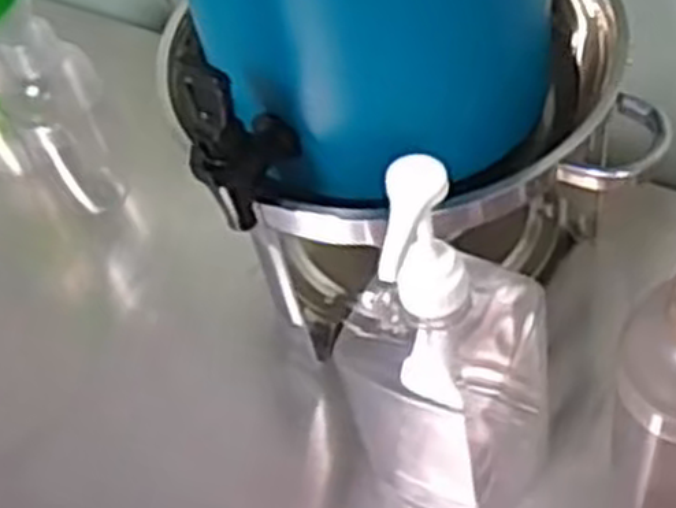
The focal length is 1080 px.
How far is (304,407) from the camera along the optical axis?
948mm

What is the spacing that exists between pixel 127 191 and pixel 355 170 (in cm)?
39.9

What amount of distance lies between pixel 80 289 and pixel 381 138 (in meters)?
0.603

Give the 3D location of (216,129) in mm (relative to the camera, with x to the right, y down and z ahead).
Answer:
(-69, -71, 621)

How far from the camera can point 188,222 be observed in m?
1.075

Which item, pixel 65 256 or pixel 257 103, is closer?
pixel 257 103

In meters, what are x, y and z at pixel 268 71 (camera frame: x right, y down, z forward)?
(-0.043, -0.113, 0.674)

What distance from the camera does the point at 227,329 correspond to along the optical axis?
36.10 inches

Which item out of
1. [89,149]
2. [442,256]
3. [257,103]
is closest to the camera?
[442,256]

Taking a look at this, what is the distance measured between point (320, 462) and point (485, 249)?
0.242 meters

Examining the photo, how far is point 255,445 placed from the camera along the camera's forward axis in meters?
0.931

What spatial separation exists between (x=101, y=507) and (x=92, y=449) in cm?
4.6

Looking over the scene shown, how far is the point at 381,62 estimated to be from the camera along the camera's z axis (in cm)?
67.2

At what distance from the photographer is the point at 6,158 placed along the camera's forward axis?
41.30 inches

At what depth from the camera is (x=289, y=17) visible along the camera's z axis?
2.135ft

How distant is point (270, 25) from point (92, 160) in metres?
0.407

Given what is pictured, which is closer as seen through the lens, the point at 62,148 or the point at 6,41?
the point at 6,41

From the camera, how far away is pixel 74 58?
35.82 inches

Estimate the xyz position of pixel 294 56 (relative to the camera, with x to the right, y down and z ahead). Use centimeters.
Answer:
(-2.7, -12.1, 66.6)

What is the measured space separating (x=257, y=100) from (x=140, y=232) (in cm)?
42.0

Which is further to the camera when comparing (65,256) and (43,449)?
(65,256)

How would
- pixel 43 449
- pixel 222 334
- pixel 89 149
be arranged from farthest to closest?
pixel 89 149 → pixel 222 334 → pixel 43 449

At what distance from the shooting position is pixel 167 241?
1.084 meters
